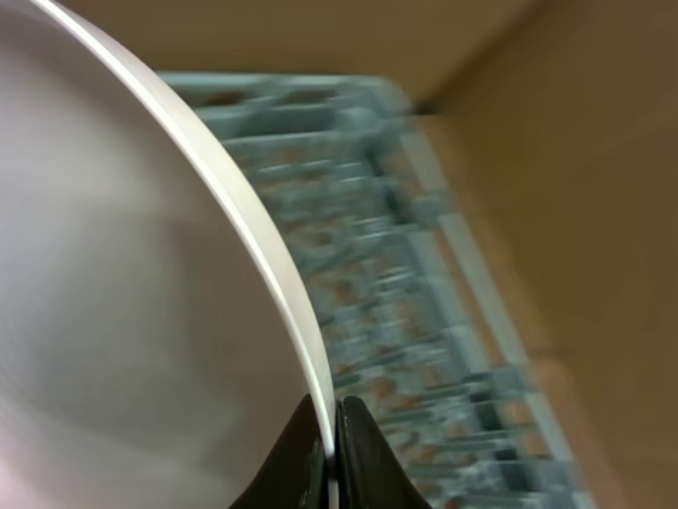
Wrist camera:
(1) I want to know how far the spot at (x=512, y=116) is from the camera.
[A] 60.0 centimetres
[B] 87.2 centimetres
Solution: [A]
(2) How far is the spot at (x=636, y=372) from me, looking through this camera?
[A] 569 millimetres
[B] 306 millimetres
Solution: [A]
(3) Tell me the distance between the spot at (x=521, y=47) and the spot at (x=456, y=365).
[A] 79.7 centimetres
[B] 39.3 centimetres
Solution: [B]
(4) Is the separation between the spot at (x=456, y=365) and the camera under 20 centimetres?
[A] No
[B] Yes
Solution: [A]
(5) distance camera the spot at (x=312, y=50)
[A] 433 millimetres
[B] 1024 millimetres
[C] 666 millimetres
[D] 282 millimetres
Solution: [A]
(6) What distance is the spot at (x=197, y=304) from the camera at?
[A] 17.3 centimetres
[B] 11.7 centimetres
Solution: [B]
